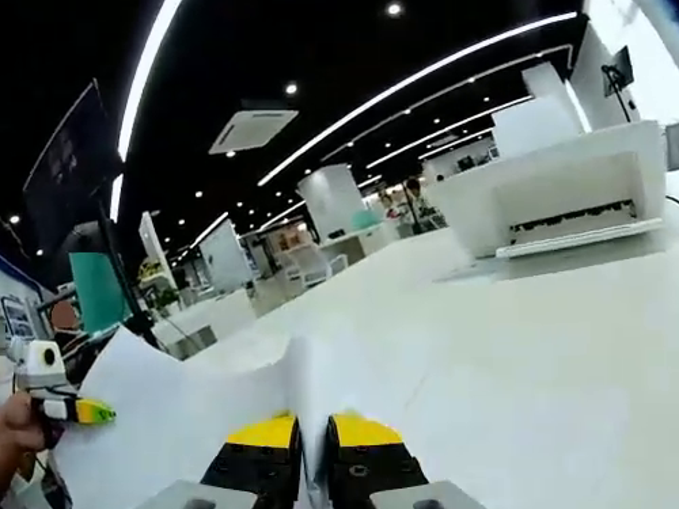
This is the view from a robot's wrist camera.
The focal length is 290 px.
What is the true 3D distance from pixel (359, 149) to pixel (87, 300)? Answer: approximately 562.6 cm
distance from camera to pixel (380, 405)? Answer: approximately 19.1 cm
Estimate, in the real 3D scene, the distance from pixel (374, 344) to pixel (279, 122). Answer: approximately 359.5 cm
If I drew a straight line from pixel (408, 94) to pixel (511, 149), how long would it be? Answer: approximately 473.8 cm
